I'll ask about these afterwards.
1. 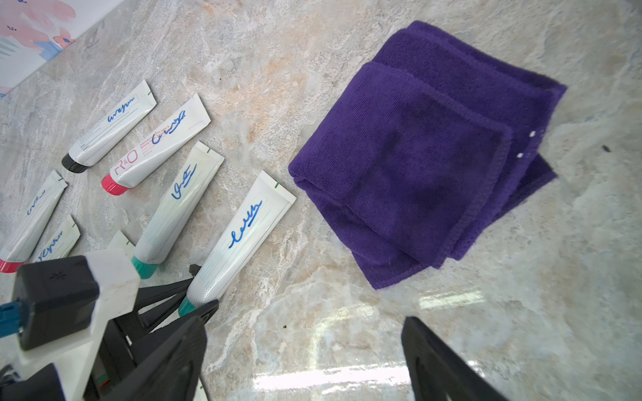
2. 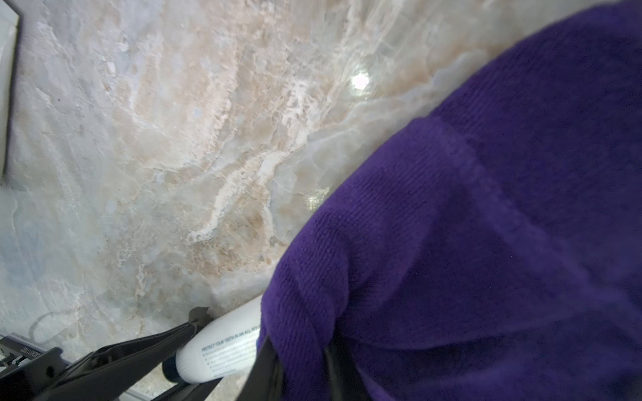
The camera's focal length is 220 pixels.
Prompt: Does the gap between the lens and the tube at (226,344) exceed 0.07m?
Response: Yes.

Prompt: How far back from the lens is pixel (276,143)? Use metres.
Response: 0.110m.

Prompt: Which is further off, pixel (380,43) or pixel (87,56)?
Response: Pixel (87,56).

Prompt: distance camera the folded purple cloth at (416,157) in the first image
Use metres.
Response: 0.179m.

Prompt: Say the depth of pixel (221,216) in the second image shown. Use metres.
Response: 0.137m.

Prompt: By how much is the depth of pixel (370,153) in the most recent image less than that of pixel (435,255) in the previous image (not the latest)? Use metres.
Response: 0.072m.

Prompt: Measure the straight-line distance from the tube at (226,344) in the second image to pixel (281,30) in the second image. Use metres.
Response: 0.157m.

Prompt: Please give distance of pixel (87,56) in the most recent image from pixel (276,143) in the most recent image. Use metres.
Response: 0.126m.

